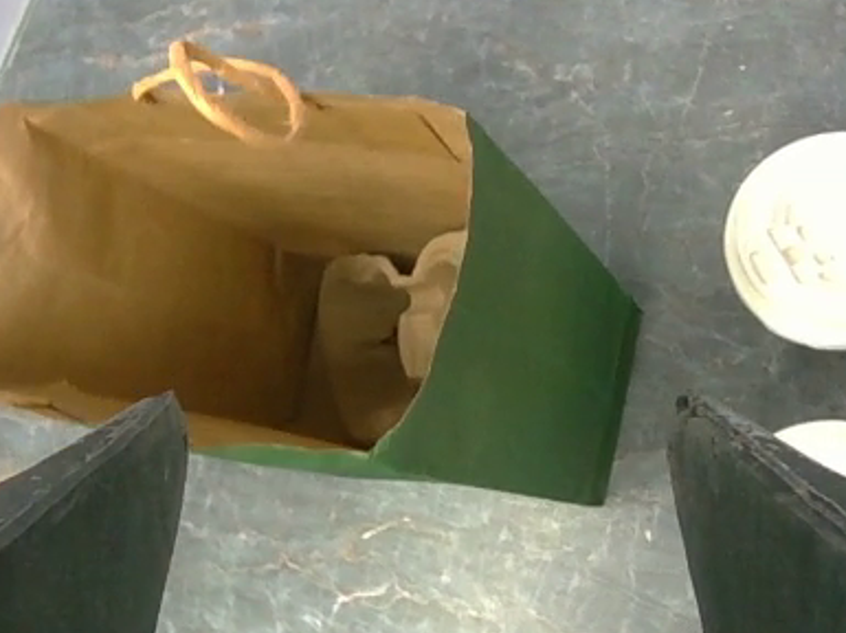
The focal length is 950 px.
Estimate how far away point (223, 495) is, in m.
0.619
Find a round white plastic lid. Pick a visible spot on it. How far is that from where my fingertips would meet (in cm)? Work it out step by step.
Where the fingertips would meet: at (424, 416), depth ≈ 15.0 cm
Round white plastic lid: at (844, 238), depth ≈ 38.1 cm
Ahead = object depth - fingertip depth = 38.1 - 15.0 = 23.1 cm
Right of the fingertips ≈ 16.6 cm
Down from the fingertips ≈ -4.5 cm
Straight-line distance = √(ahead² + right² + down²) = √(23.1² + 16.6² + (-4.5)²) = 28.8 cm
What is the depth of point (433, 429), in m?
0.307
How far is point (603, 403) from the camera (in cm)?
48.2
